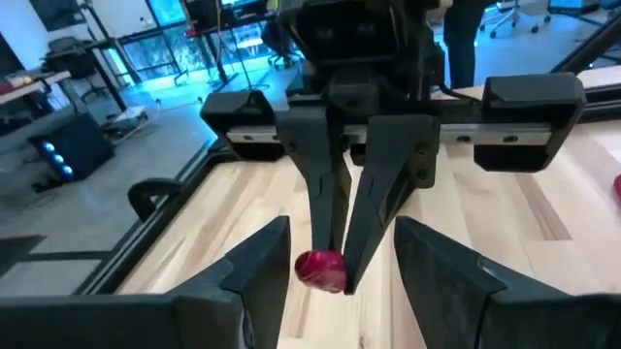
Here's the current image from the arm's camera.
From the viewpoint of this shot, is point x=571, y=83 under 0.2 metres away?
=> Yes.
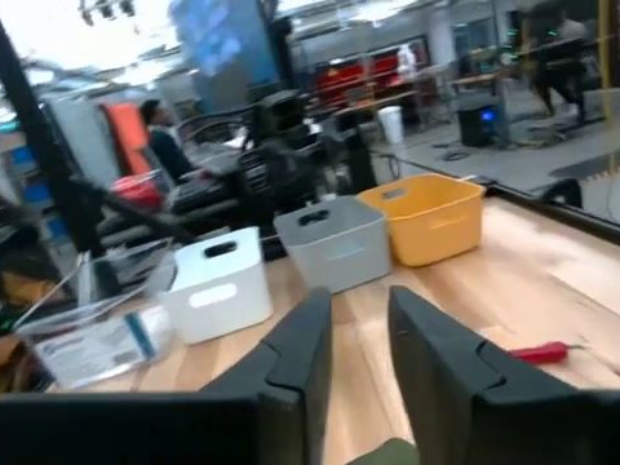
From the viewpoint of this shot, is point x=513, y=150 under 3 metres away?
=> No.
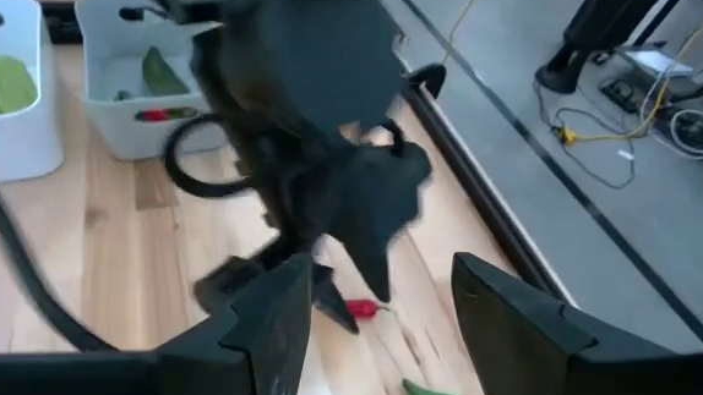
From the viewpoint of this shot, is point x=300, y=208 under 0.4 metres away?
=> Yes.
